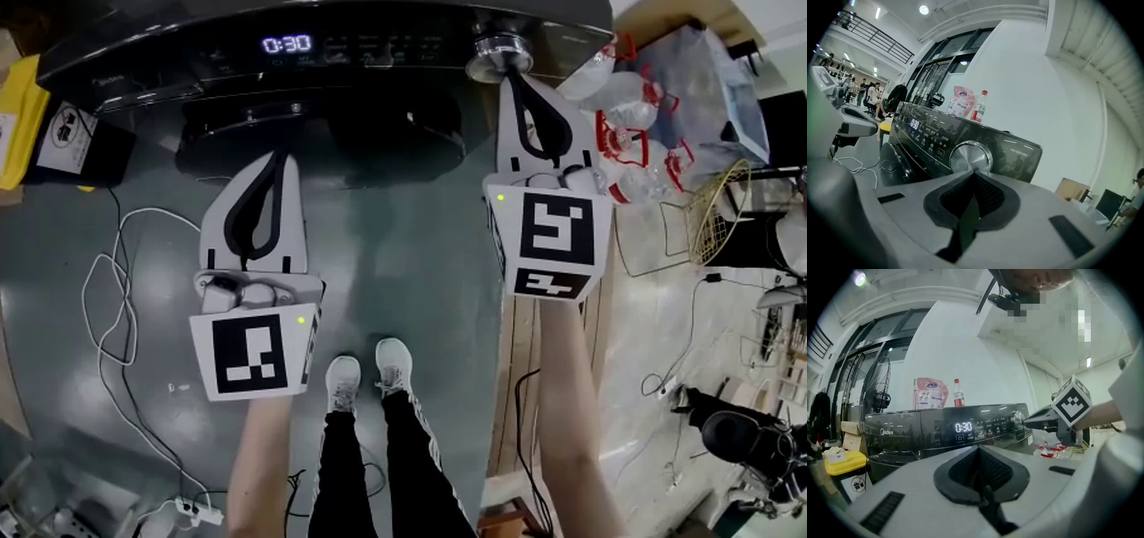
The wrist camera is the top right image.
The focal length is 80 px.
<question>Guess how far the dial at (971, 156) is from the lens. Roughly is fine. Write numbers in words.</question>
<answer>five inches</answer>
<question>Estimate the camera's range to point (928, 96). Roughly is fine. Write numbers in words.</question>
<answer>thirty-four inches</answer>
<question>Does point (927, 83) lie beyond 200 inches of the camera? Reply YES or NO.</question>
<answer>NO</answer>
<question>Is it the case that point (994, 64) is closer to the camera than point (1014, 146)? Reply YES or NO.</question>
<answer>NO</answer>
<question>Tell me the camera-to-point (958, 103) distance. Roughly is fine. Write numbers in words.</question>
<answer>twenty inches</answer>
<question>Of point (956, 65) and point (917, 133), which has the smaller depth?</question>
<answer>point (917, 133)</answer>
